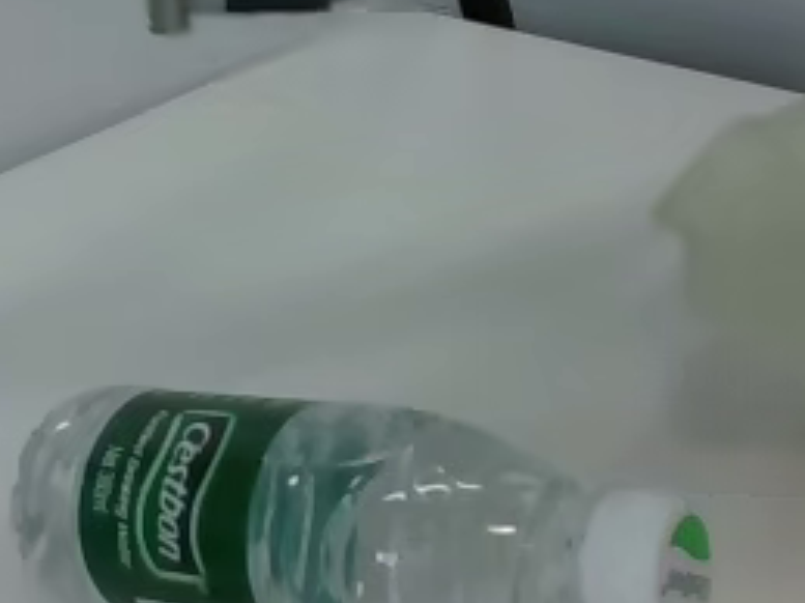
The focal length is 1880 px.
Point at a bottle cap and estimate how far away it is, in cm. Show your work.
Location: (641, 557)
Edge pixels: (579, 568), (710, 568)
Span in the image = 710 - 579 = 131 px
Actual span ≈ 2.8 cm
Distance from the camera = focal length × actual span / span in the image = 1880 × 2.8 / 131 = 40.2 cm
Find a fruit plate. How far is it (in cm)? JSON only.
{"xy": [787, 212], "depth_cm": 52.9}
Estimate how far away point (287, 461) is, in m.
0.44
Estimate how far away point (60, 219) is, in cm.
80.0
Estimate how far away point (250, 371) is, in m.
0.61
